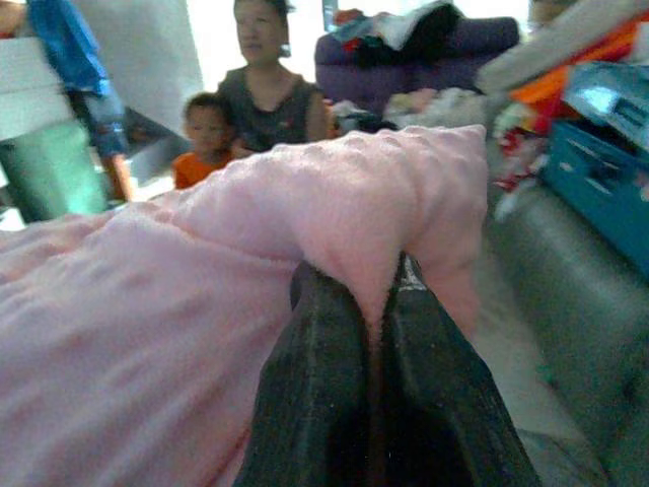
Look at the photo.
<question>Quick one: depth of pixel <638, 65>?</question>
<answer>The depth is 94.2 centimeters.</answer>
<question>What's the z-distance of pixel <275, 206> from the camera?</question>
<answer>I'd estimate 10.2 centimeters.</answer>
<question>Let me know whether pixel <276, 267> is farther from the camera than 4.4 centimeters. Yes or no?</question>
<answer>yes</answer>
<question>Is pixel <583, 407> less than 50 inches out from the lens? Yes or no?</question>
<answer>yes</answer>
